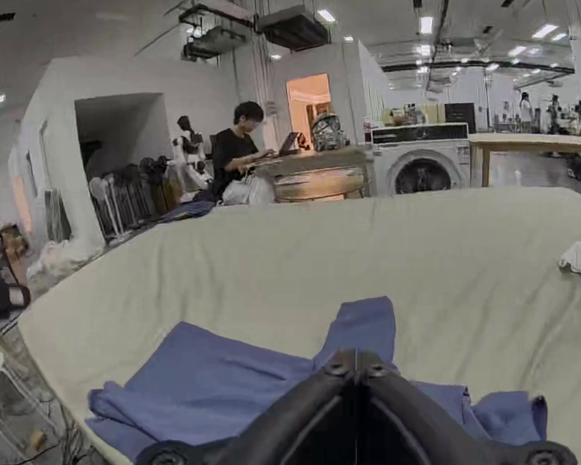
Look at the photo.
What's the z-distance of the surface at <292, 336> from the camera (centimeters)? That's 43.4 cm.
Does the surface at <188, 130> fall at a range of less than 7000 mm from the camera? Yes
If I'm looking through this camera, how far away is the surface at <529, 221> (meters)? I'd estimate 0.557 m.
